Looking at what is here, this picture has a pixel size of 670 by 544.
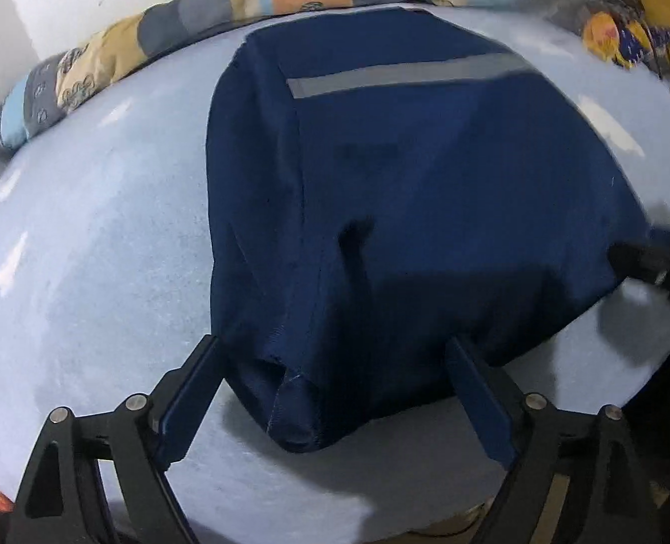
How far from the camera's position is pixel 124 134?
0.299 meters

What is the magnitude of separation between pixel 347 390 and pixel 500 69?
23.0cm

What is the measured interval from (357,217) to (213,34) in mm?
662

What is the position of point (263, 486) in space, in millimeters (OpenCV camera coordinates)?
(-33, 101, 116)

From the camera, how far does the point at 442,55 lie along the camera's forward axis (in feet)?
0.561

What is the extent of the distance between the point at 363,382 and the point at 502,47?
281mm

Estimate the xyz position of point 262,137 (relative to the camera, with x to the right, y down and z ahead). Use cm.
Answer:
(-3.7, -6.7, 14.1)

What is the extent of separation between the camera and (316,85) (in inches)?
5.87

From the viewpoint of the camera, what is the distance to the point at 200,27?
0.444 metres

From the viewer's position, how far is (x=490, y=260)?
0.114m

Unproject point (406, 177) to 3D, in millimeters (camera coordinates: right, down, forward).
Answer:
(33, -43, 135)

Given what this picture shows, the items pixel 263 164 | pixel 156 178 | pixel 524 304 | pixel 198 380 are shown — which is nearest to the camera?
pixel 198 380

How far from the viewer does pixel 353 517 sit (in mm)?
106

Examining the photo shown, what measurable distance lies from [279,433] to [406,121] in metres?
0.151

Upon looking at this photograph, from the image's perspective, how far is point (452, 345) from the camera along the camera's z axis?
10.0cm

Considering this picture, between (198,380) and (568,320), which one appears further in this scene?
(568,320)

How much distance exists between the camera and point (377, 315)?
111mm

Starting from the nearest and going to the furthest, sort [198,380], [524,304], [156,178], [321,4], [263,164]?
[198,380]
[524,304]
[263,164]
[156,178]
[321,4]

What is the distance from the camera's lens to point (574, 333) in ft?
0.411

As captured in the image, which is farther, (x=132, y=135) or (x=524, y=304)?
(x=132, y=135)

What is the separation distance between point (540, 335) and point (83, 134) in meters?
0.618

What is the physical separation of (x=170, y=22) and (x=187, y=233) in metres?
0.589

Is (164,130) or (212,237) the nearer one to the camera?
(212,237)
